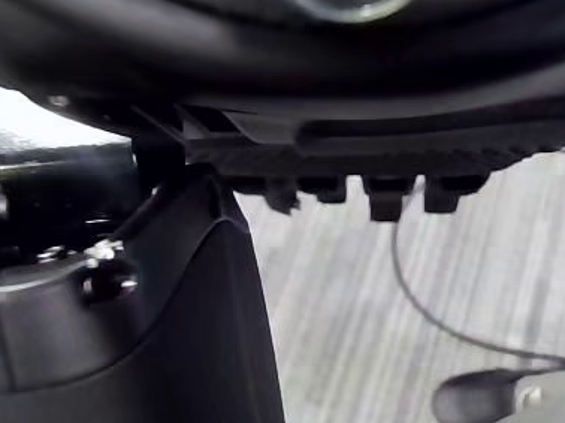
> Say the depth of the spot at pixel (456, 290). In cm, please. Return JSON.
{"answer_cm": 63.1}
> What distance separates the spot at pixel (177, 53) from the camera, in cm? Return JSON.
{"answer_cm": 7.9}
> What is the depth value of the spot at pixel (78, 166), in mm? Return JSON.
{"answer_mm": 79}
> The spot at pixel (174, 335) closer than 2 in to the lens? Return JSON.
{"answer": false}
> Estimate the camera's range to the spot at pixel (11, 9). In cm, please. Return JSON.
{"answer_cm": 7.8}
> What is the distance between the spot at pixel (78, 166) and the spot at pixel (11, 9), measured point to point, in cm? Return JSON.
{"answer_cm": 2.7}
